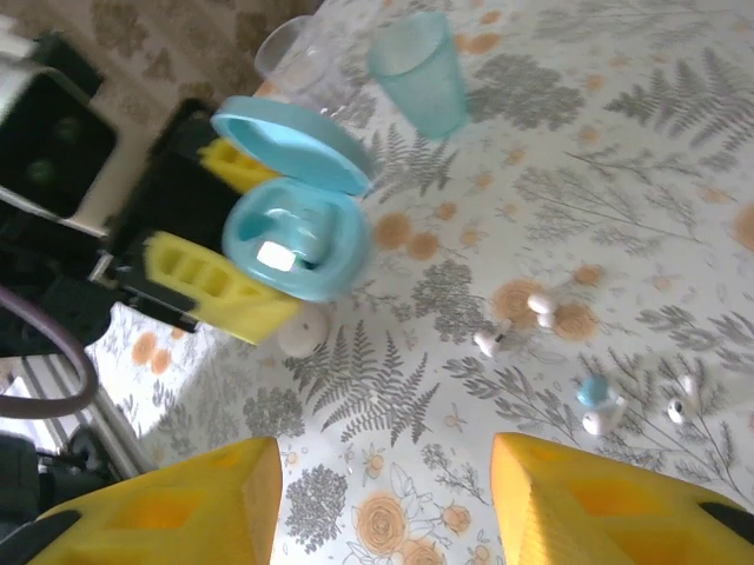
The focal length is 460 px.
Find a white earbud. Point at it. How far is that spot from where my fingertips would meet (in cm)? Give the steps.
Where the fingertips would meet: pixel (386, 457), depth ≈ 9.3 cm
White earbud: pixel (597, 423), depth ≈ 29.7 cm
Ahead = object depth − fingertip depth = 29.7 − 9.3 = 20.4 cm
Right of the fingertips ≈ 14.0 cm
Down from the fingertips ≈ 5.6 cm
Distance = √(ahead² + right² + down²) = √(20.4² + 14.0² + 5.6²) = 25.4 cm
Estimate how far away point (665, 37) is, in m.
0.40
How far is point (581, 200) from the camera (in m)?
0.37
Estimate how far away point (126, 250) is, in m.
0.19
